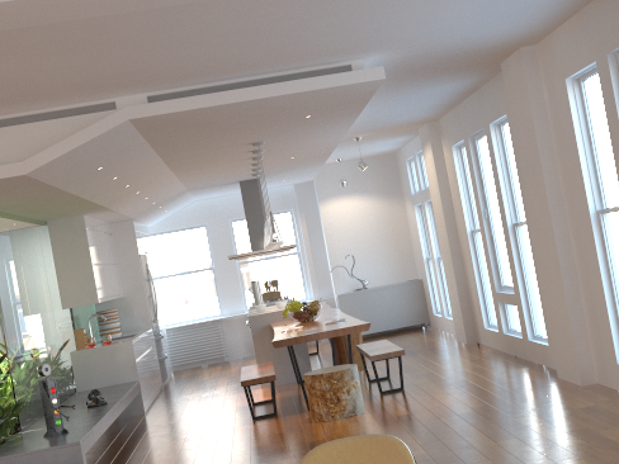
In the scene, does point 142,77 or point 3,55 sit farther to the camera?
point 142,77

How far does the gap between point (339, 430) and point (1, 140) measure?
10.9 feet

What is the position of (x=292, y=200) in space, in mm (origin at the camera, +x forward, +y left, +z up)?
(17803, 262, 491)

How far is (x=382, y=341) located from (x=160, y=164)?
2861 mm

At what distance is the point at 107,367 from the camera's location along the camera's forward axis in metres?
12.5

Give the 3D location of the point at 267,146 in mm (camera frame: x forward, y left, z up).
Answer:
(11187, 415, 847)

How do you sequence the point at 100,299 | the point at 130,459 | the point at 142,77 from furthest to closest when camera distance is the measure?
the point at 100,299
the point at 130,459
the point at 142,77

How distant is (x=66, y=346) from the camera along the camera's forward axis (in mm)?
12450

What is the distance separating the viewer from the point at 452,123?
12.6 meters

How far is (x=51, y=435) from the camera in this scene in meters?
8.88

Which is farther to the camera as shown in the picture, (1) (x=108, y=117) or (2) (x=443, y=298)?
(2) (x=443, y=298)

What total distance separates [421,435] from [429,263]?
8.58m

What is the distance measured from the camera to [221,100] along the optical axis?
309 inches

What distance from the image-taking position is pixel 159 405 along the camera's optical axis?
13162 mm

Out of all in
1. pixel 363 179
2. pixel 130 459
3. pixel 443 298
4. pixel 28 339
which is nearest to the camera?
pixel 130 459

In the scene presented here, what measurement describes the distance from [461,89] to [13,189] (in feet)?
14.3

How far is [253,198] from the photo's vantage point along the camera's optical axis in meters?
15.1

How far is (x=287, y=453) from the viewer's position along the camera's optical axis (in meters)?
8.26

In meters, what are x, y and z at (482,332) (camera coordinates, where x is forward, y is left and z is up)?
(12.96, -2.01, -1.17)

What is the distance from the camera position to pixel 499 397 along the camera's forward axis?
29.3 ft

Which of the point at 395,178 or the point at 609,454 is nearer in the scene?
the point at 609,454

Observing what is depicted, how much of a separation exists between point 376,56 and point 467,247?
17.5 ft

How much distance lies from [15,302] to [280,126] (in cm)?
287
